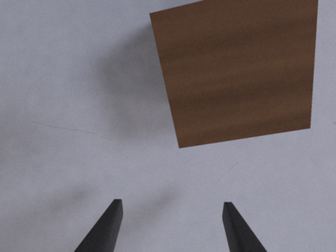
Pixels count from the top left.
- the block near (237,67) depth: 63 millimeters.
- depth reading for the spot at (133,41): 101 millimeters.
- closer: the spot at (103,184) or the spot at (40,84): The spot at (40,84).
